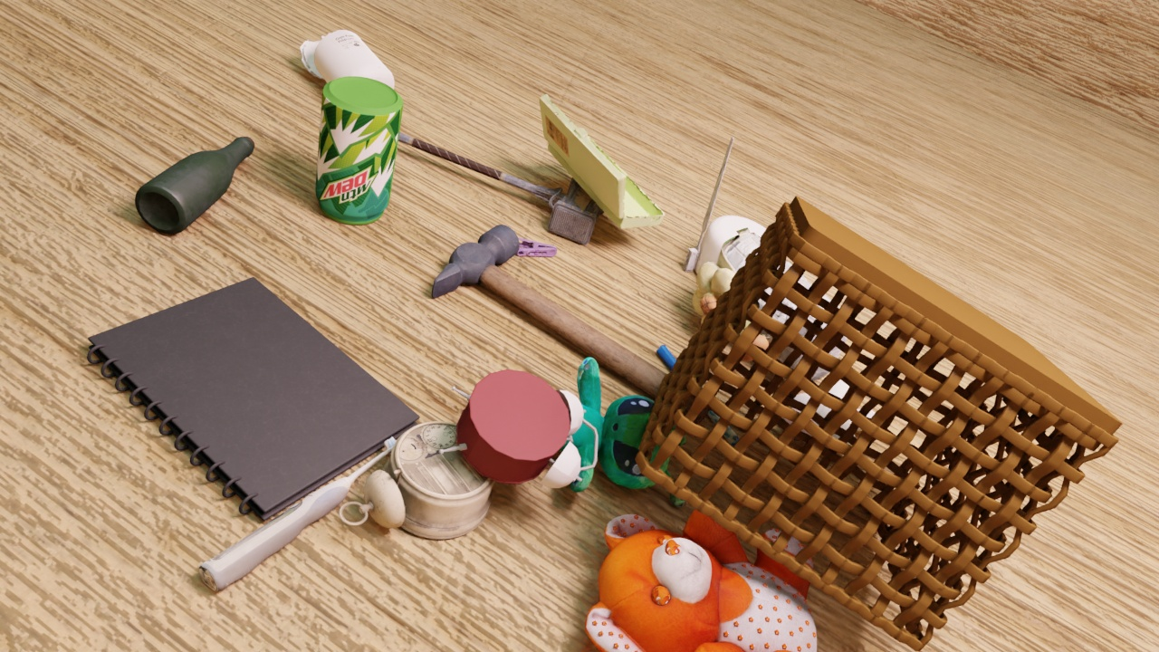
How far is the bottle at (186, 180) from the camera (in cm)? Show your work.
Edges: (142, 219), (254, 143)
Real span ≈ 14.4 cm
Span in the image = √((254 - 142)² + (219 - 143)²) = 135 px
Focal length ≈ 830 px
Distance = focal length · real span / span in the image = 830 · 14.4 / 135 = 88.5 cm
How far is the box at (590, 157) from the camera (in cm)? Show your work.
Edges: (539, 100), (659, 224)
Real span ≈ 21.3 cm
Span in the image = √((659 - 539)² + (224 - 100)²) = 173 px
Distance = focal length · real span / span in the image = 830 · 21.3 / 173 = 102.2 cm
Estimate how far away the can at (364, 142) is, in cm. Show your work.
Edges: (364, 77), (352, 225)
Real span ≈ 16.3 cm
Span in the image = √((364 - 352)² + (225 - 77)²) = 148 px
Distance = focal length · real span / span in the image = 830 · 16.3 / 148 = 91.4 cm
